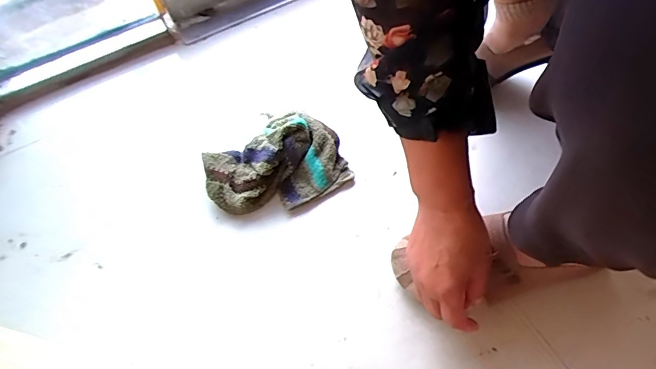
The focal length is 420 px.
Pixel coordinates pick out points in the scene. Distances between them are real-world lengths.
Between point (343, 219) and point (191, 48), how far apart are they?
432mm

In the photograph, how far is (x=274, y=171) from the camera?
0.548 metres

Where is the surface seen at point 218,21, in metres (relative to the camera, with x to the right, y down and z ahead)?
(-0.190, -0.284, 0.740)

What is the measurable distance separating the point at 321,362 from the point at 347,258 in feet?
0.406

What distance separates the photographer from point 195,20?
2.443ft

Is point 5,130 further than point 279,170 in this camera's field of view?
Yes

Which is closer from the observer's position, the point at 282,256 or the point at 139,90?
the point at 282,256

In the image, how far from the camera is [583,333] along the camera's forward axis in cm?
46.9

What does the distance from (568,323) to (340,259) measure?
0.264 m

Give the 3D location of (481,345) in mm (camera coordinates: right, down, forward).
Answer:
(166, 174, 461)

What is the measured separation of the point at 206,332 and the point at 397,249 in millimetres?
237

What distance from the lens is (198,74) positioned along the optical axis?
83.1cm

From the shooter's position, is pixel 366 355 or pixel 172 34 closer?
pixel 366 355

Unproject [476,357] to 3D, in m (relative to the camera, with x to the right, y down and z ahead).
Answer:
(0.159, 0.185, 0.456)

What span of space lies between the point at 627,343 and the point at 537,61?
367 mm

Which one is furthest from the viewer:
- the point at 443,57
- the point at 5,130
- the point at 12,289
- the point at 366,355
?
the point at 5,130

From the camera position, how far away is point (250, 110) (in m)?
1.009

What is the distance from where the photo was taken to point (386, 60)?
13.02 inches

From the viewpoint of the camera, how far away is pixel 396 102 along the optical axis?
35.0cm

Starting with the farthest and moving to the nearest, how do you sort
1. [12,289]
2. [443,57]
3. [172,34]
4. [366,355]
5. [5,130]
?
[172,34] > [5,130] > [12,289] > [366,355] > [443,57]

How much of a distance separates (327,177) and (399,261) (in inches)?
5.94

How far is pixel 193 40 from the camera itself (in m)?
0.736

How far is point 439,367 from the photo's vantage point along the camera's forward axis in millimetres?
454
